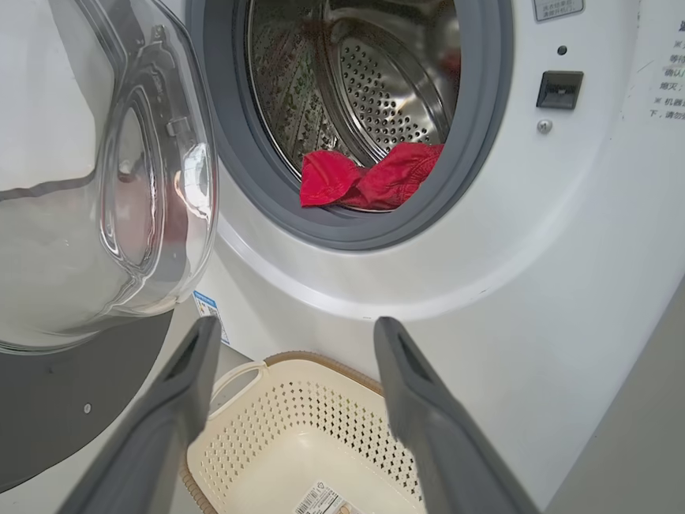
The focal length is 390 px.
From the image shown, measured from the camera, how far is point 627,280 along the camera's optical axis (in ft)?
0.897

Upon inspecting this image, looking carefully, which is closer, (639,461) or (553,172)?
(553,172)

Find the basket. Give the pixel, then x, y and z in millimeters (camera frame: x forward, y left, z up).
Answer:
[285, 361], at (514, 78, -143)

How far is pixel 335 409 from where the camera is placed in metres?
0.529

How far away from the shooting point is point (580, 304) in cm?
29.7

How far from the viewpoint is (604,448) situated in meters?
0.549

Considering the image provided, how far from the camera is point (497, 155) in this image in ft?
0.995

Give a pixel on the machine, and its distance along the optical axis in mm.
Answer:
[296,328], 523 mm

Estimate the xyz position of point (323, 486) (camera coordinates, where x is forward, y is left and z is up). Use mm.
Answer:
(496, 24, -311)

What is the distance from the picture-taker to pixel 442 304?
37.3cm

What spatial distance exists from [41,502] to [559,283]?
673 mm

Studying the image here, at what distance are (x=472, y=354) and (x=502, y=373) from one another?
3.0cm

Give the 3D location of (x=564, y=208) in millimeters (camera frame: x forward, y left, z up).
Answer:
(281, -144, 30)

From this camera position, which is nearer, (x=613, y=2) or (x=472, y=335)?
(x=613, y=2)

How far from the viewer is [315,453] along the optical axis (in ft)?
1.767

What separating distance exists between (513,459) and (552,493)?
5.1 centimetres

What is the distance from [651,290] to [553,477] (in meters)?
0.230

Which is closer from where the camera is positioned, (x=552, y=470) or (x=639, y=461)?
(x=552, y=470)

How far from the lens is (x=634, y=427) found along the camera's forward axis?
22.73 inches
